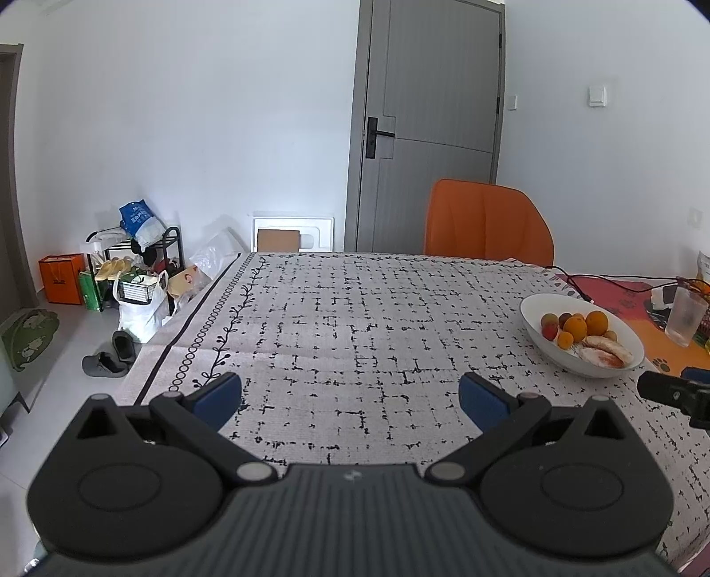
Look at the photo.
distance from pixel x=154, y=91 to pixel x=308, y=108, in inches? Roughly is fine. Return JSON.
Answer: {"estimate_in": 38}
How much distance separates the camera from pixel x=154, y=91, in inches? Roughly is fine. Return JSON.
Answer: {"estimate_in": 55}
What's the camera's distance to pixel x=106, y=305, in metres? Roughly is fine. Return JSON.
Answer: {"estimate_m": 1.78}
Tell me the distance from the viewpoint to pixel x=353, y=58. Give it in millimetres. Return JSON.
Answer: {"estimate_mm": 1461}
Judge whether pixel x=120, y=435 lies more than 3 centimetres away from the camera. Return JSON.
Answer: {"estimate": true}
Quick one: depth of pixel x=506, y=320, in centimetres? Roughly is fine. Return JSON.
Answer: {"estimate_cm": 46}
